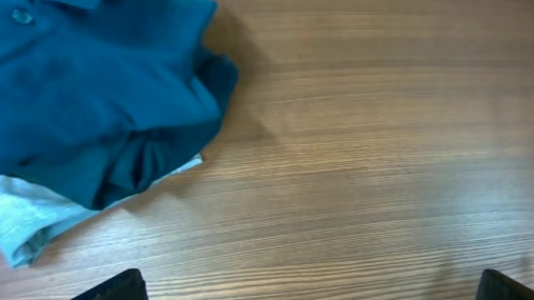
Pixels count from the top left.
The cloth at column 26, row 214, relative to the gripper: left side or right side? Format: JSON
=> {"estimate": "left"}
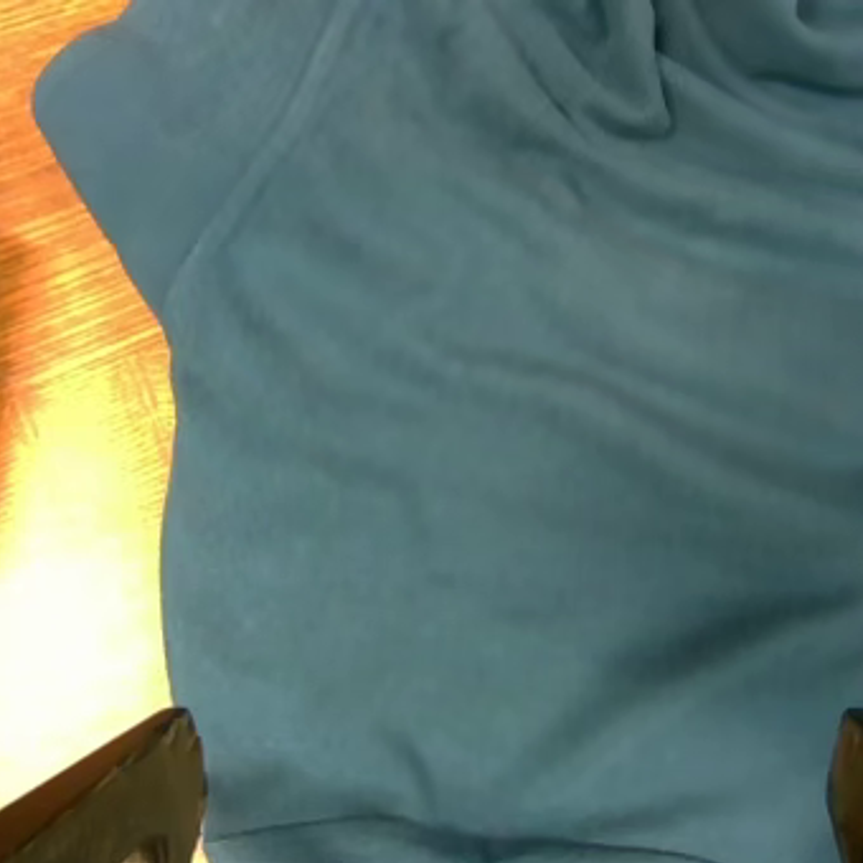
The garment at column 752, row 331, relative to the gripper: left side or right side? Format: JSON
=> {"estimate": "right"}
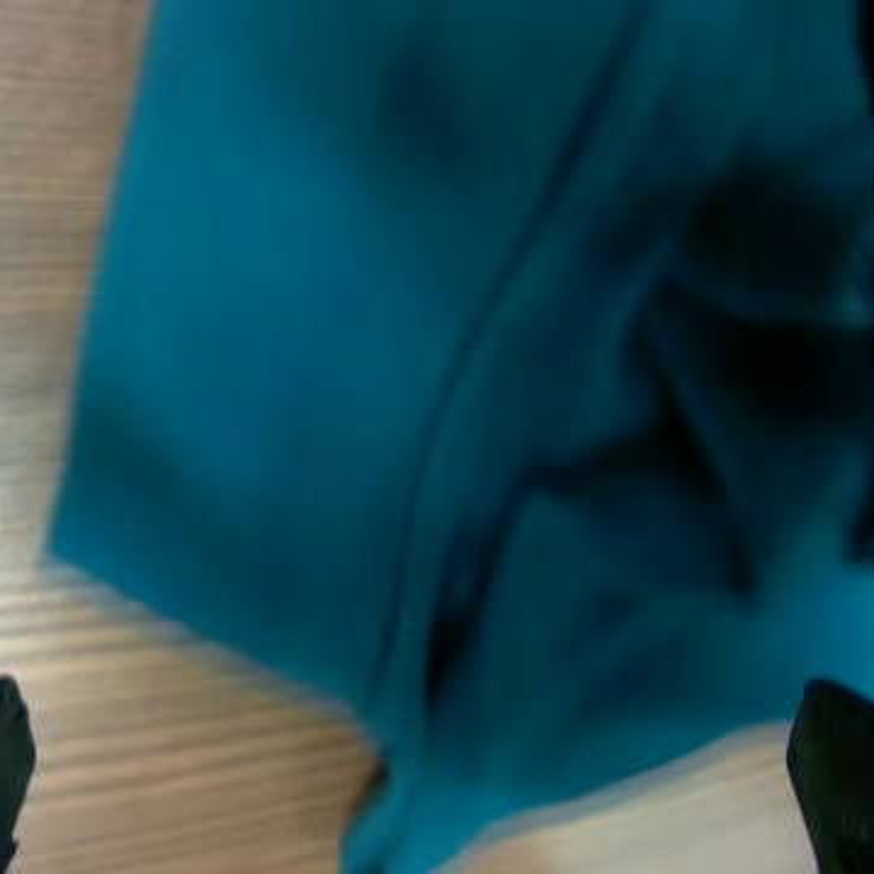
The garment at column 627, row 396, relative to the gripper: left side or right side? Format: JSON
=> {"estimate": "right"}
